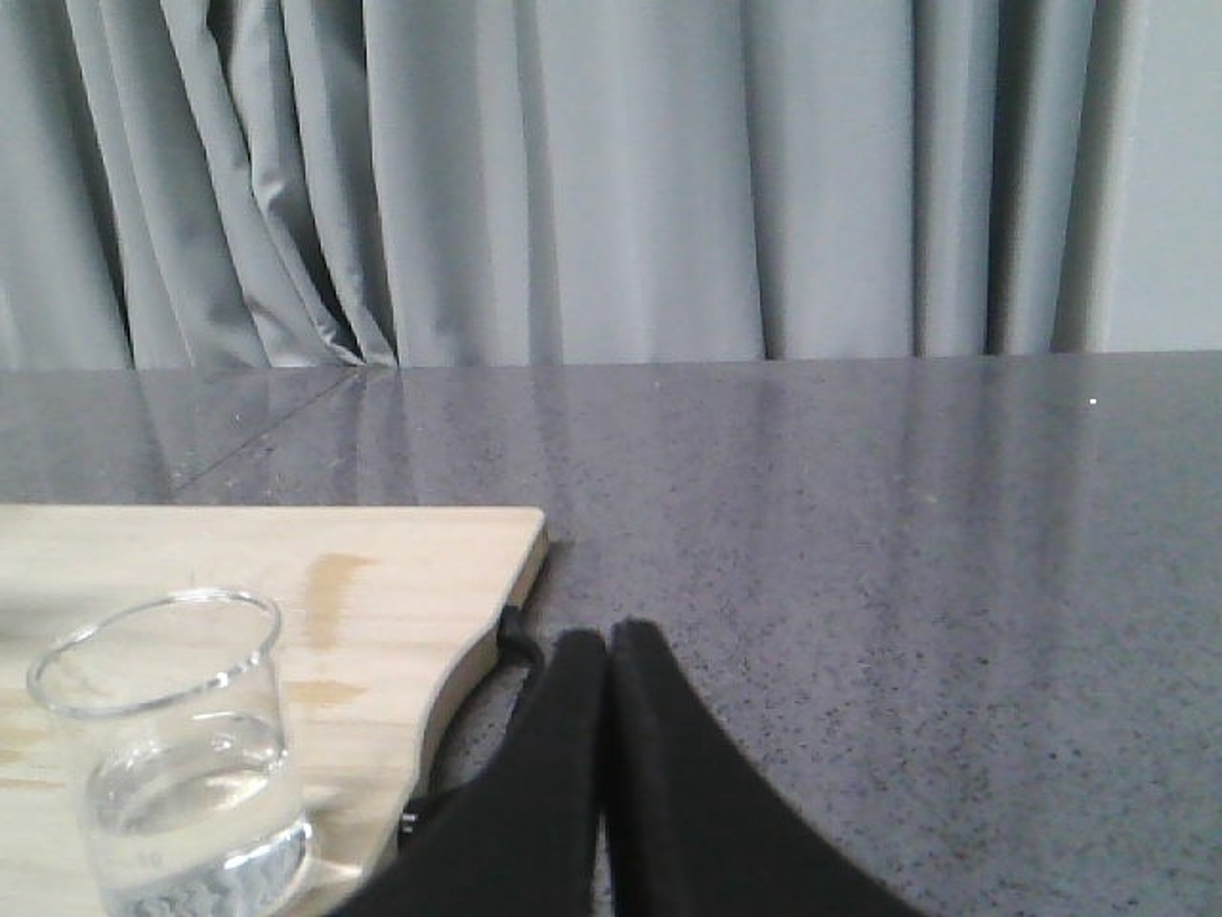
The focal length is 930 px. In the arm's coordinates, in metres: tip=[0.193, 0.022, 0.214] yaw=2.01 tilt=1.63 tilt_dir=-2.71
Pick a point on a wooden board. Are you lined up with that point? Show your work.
Wooden board: pixel (392, 597)
Where the gripper would land if lowered vertically: below the image
Offset right in the image ~ -0.083 m
Offset up in the image ~ 0.206 m
Image right, in the arm's axes = (cos(yaw), sin(yaw)) = (cos(2.01), sin(2.01)) = (-0.425, 0.905)
Image up, in the arm's axes = (-sin(yaw), cos(yaw)) = (-0.905, -0.425)
Move = offset right * image right + offset up * image up = -0.083 * (-0.425, 0.905) + 0.206 * (-0.905, -0.425) = (-0.151, -0.163) m
Target = tip + move = (0.193, 0.022) + (-0.151, -0.163) = (0.042, -0.141) m
Distance to move = sqrt((-0.151)**2 + (-0.163)**2) = 0.222 m
Lined up (within 0.02 m)? 0.222 >= 0.02, so no
